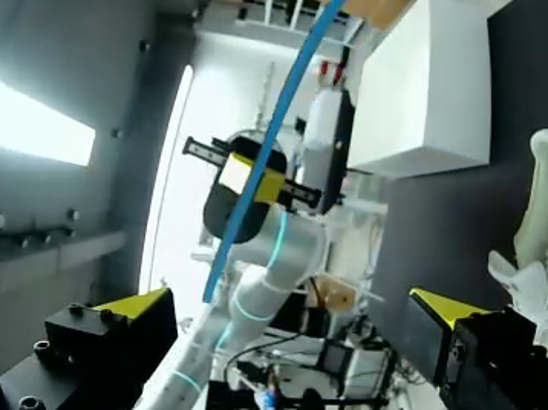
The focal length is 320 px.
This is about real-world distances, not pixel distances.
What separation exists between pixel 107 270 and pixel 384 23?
5.455 meters

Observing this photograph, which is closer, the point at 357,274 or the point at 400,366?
the point at 400,366

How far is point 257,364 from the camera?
219.9 cm

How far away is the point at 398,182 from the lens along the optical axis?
806 millimetres

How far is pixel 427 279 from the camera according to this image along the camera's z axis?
1.910 feet

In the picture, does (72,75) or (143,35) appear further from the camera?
(143,35)

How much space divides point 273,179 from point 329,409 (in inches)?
106.39

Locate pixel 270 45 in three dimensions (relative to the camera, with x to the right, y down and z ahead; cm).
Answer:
(-8.4, -254.2, 473.2)

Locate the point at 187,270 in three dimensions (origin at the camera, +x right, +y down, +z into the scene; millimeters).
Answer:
(-1367, 1038, 4941)

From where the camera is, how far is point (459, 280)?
0.479 metres

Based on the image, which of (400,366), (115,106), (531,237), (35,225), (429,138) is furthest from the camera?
(115,106)

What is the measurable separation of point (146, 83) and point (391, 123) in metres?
5.080

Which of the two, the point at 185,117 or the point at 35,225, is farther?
the point at 185,117

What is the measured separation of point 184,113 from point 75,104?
6.320 feet

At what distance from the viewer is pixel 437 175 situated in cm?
62.0

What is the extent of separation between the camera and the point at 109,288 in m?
4.896

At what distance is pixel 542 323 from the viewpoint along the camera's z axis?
20.9 centimetres

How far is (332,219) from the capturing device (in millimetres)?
3690

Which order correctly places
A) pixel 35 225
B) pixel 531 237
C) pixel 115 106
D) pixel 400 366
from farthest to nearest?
pixel 115 106, pixel 35 225, pixel 400 366, pixel 531 237

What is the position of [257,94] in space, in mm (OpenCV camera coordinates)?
(-262, -1719, 4835)

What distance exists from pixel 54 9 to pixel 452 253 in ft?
11.458

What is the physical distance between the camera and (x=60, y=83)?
8.993 feet

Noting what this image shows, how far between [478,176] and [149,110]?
201.11 inches
